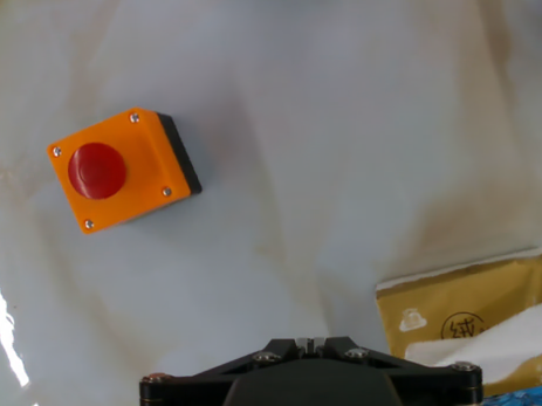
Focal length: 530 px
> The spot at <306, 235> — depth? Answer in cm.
44.3 cm.
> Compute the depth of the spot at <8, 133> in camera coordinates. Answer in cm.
48.3 cm.
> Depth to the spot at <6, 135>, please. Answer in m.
0.484 m.
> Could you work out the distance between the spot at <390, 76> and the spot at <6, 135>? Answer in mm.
334 mm.
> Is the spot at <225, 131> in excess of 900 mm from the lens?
No.
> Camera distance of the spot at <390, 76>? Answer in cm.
42.2 cm.
